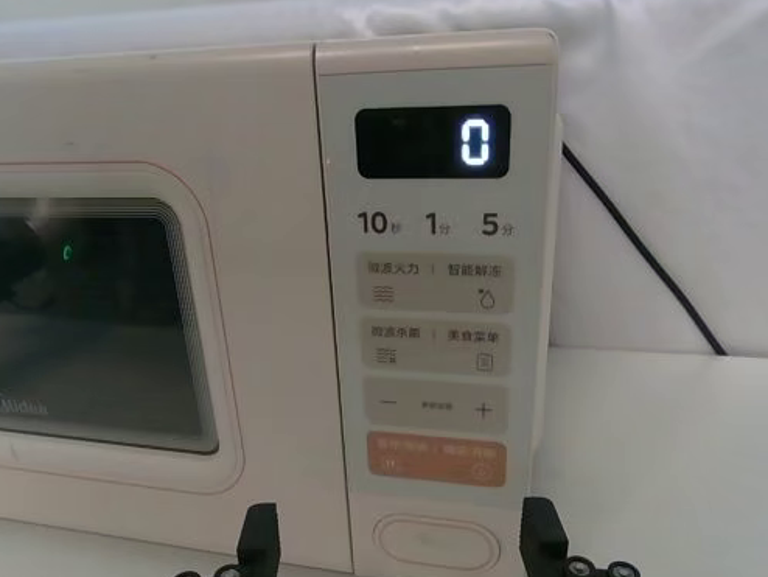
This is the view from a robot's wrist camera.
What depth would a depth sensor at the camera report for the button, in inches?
Approx. 10.9 in.
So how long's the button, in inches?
Approx. 2.2 in.
